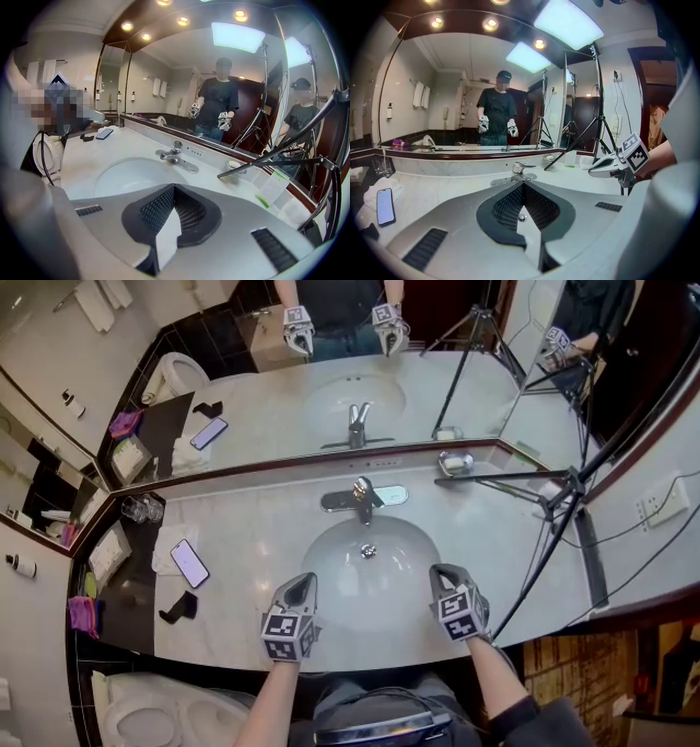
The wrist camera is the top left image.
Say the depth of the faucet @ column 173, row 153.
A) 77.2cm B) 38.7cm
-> B
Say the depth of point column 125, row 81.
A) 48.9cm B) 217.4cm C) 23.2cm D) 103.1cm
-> D
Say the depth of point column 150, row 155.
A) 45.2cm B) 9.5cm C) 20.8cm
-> A
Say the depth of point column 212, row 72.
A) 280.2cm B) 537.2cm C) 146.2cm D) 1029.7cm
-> C
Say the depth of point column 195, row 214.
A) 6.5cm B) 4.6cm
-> A
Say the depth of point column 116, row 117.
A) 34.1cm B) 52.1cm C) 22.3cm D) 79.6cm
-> D
